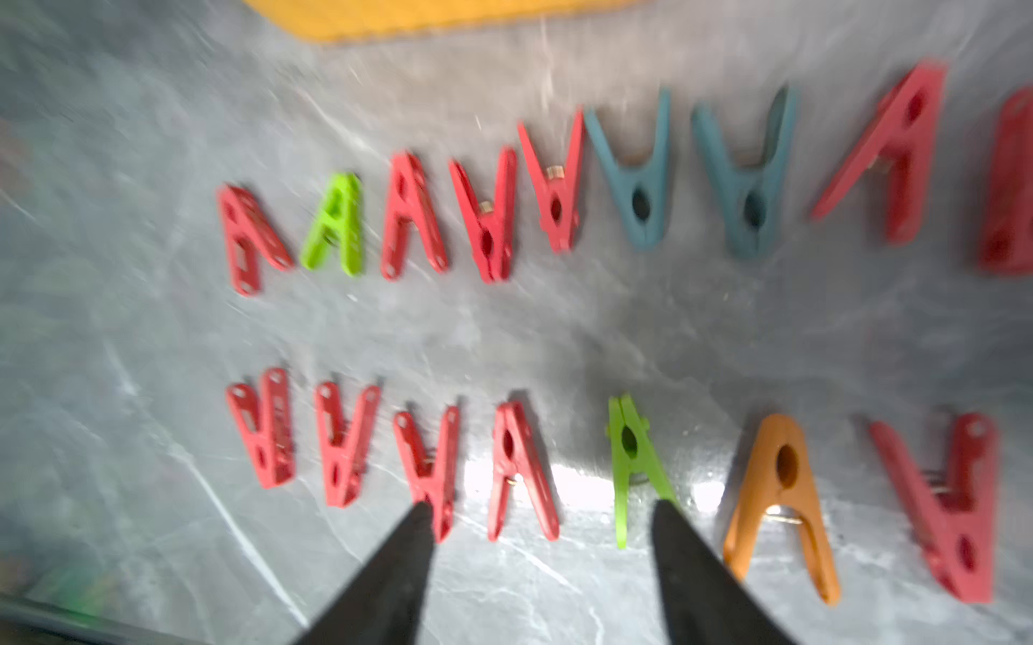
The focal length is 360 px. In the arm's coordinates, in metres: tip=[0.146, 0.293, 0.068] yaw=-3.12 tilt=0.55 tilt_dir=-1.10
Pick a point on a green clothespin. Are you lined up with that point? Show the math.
Green clothespin: pixel (636, 458)
Going straight down, the gripper lands at: (571, 444)
Gap right in the picture ≈ 0.027 m
Gap up in the picture ≈ -0.001 m
Picture right, in the arm's axes = (cos(yaw), sin(yaw)) = (cos(-3.12), sin(-3.12)) = (-1.000, -0.022)
Picture up, in the arm's axes = (-sin(yaw), cos(yaw)) = (0.022, -1.000)
Move = gap right · picture right + gap up · picture up = 0.027 · (-1.000, -0.022) + (-0.001) · (0.022, -1.000) = (-0.027, 0.000) m
Goal = tip + move = (0.146, 0.293) + (-0.027, 0.000) = (0.119, 0.293) m
Distance to move = √((-0.027)² + 0.000²) = 0.027 m
Lined up (within 0.02 m)? 0.027 ≥ 0.02, so no
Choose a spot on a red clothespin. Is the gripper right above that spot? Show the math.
Red clothespin: pixel (898, 140)
Going straight down, the gripper lands at: (571, 444)
Gap right in the picture ≈ 0.113 m
Gap up in the picture ≈ 0.108 m
Picture right, in the arm's axes = (cos(yaw), sin(yaw)) = (cos(-3.12), sin(-3.12)) = (-1.000, -0.022)
Picture up, in the arm's axes = (-sin(yaw), cos(yaw)) = (0.022, -1.000)
Move = gap right · picture right + gap up · picture up = 0.113 · (-1.000, -0.022) + 0.108 · (0.022, -1.000) = (-0.111, -0.110) m
Goal = tip + move = (0.146, 0.293) + (-0.111, -0.110) = (0.035, 0.183) m
Distance to move = √((-0.111)² + (-0.110)²) = 0.156 m
Lined up (within 0.02 m)? 0.156 ≥ 0.02, so no
